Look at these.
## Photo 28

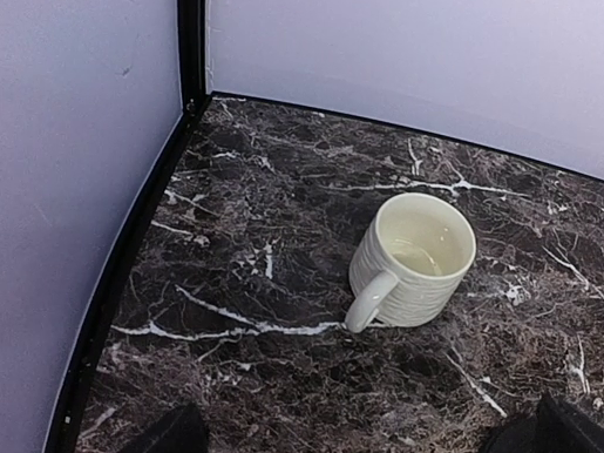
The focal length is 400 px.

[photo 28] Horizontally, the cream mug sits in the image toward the right.
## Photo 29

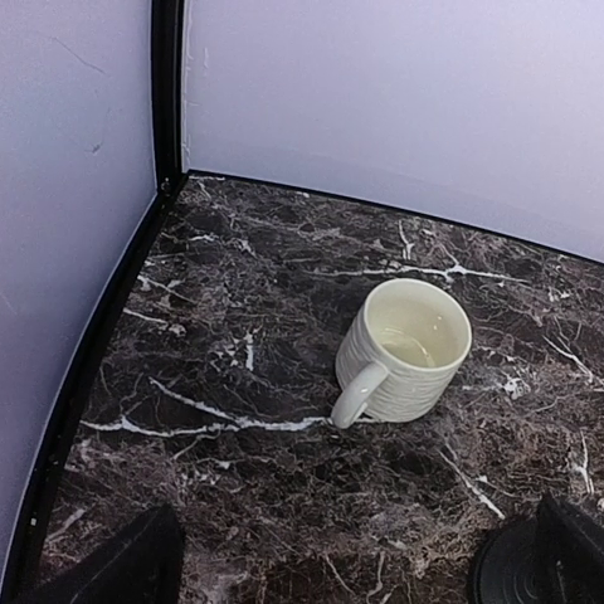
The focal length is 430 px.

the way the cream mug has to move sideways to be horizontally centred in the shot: left.
